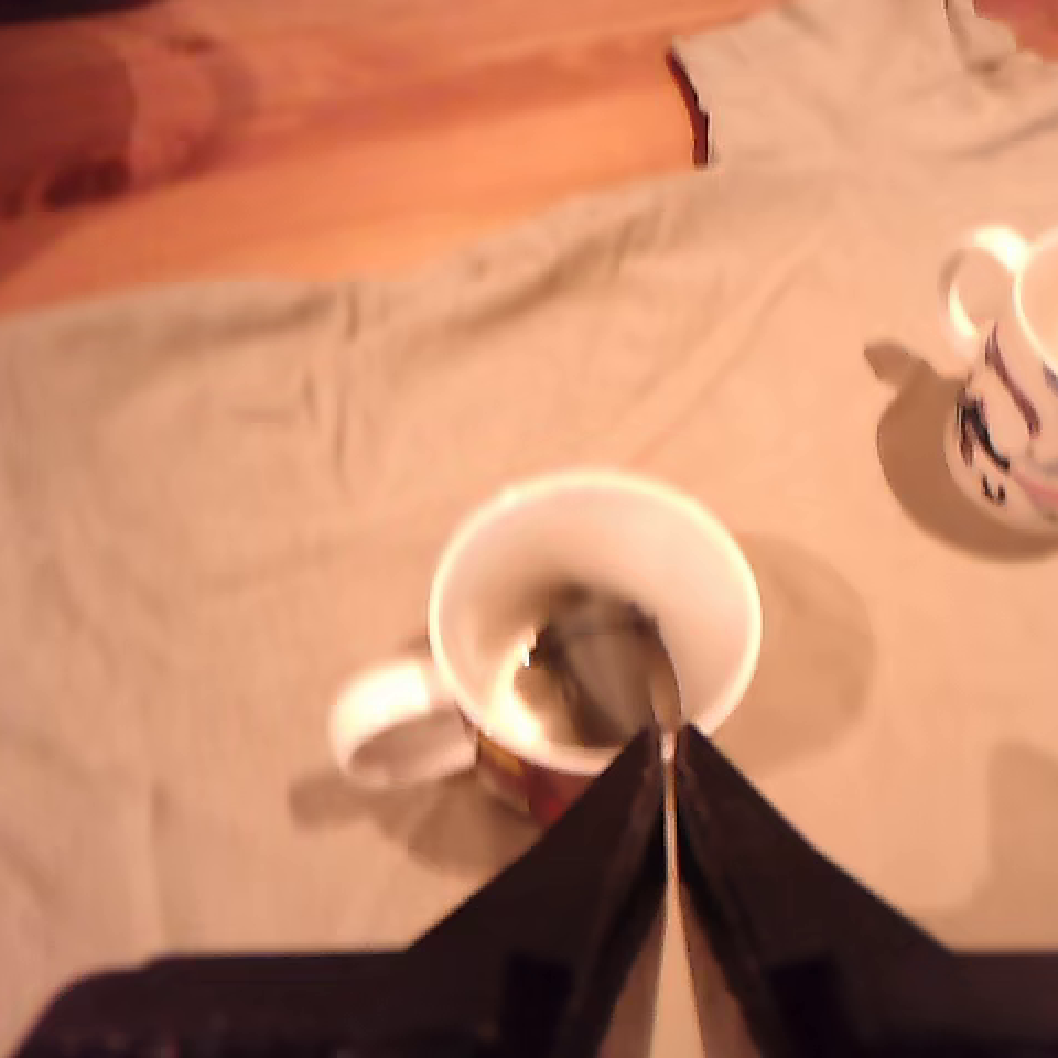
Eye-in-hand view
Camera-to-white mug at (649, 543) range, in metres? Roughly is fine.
0.27

